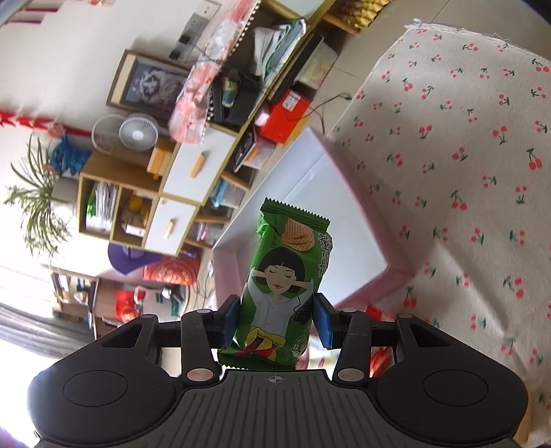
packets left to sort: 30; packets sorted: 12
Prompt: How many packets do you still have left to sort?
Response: 30 packets

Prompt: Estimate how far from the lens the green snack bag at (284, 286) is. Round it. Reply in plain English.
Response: The green snack bag at (284, 286) has a depth from the camera of 0.12 m.

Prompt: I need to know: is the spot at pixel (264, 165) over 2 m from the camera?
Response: No.

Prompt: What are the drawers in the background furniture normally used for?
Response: They are normally used for storing things out of sight.

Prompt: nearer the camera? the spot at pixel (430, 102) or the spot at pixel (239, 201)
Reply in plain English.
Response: Of the spot at pixel (430, 102) and the spot at pixel (239, 201), the lower depth value goes to the spot at pixel (430, 102).

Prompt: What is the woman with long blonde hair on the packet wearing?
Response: The cartoon figure on the packet has short dark hair, not long blonde hair, and wears a white top.

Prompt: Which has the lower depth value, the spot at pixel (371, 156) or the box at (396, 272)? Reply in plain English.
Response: Comparing how far the spot at pixel (371, 156) and the box at (396, 272) are from the camera, the nearer is the box at (396, 272).

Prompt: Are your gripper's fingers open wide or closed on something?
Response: Closed on something

